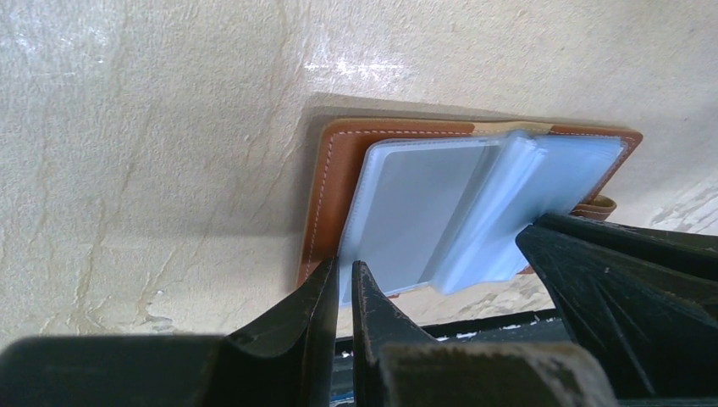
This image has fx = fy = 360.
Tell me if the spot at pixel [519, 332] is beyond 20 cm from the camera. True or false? True.
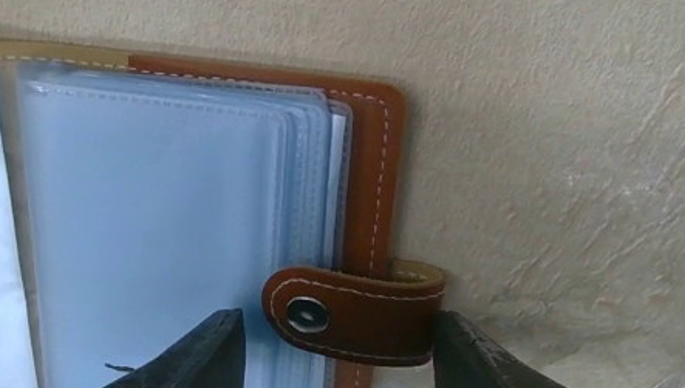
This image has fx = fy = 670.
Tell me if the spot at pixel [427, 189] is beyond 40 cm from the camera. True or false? False.
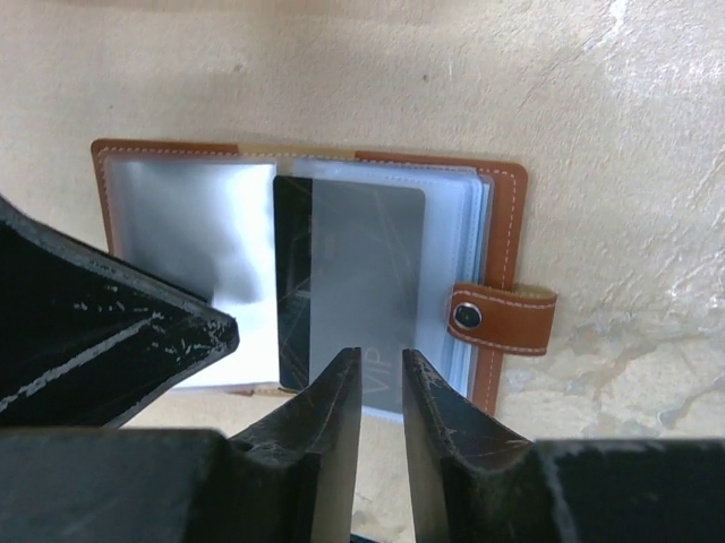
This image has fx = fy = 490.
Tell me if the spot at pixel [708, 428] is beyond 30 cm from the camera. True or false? False.
